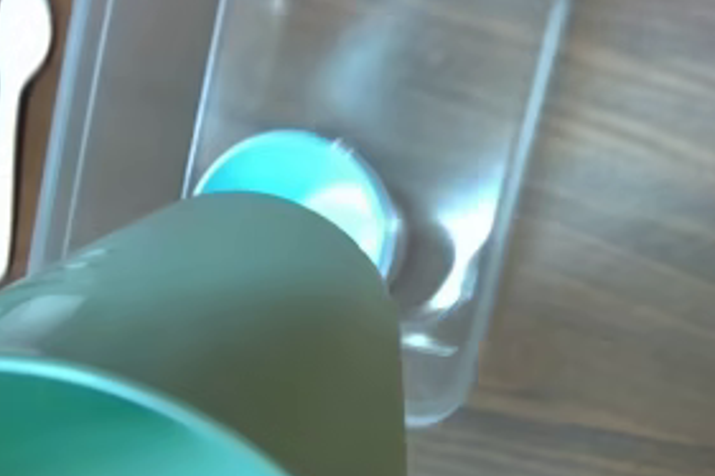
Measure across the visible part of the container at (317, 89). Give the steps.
True size ~ 20.5 cm
Edges: (70, 26), (531, 145)
Size in pixels = sqrt((531 - 70)**2 + (145 - 26)**2) = 476 px
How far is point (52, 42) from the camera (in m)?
0.43
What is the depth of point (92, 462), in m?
0.13
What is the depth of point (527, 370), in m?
0.39
